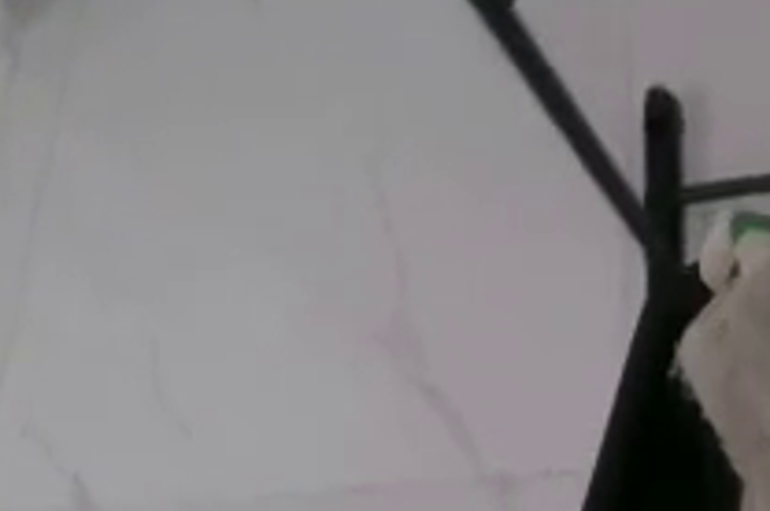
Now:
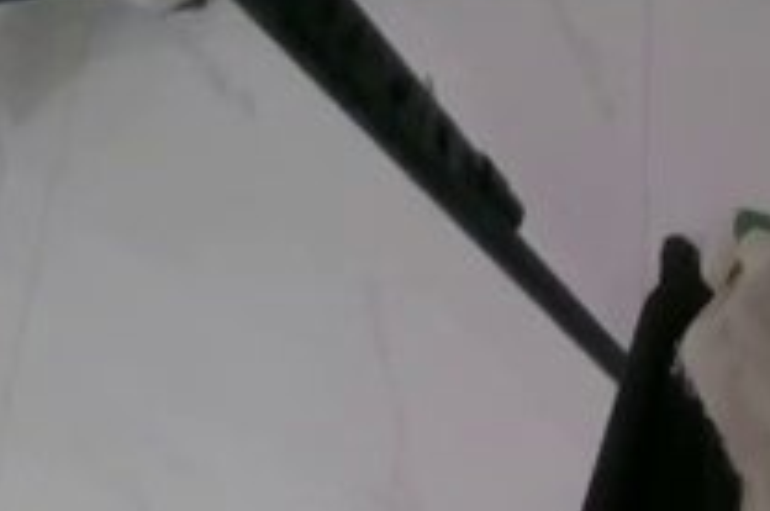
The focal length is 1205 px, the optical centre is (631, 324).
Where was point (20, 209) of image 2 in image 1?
[34, 100]
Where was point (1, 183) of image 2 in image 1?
[16, 78]
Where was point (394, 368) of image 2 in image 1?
[394, 224]
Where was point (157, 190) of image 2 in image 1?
[166, 77]
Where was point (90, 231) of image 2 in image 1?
[102, 117]
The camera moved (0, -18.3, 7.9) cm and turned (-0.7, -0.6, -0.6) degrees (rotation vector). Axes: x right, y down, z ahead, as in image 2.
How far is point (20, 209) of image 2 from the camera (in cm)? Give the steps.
In image 1: (34, 100)
Lens distortion: small
Corrected for the turn = (34, 100) rotated by (0.7, 0.6, 0.6) degrees = (51, 80)
Parallax in y = 80 − 209 = -129 px
Pixels from centre = 80 − 324 = -244 px
Depth = (focal length × move down − pixels from centre × move ahead) ÷ parallax = (1205 × (-18.3) − (-244) × 7.9) ÷ (-129) = (-22051.5 − (-1927.6)) ÷ (-129) = -20123.9 ÷ (-129) = 156.0 cm
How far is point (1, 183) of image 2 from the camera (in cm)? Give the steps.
In image 1: (16, 78)
Lens distortion: small
Corrected for the turn = (16, 78) rotated by (0.7, 0.6, 0.6) degrees = (33, 58)
Parallax in y = 58 − 183 = -125 px
Pixels from centre = 58 − 324 = -266 px
Depth = (focal length × move down − pixels from centre × move ahead) ÷ parallax = (1205 × (-18.3) − (-266) × 7.9) ÷ (-125) = (-22051.5 − (-2101.4)) ÷ (-125) = -19950.1 ÷ (-125) = 159.6 cm
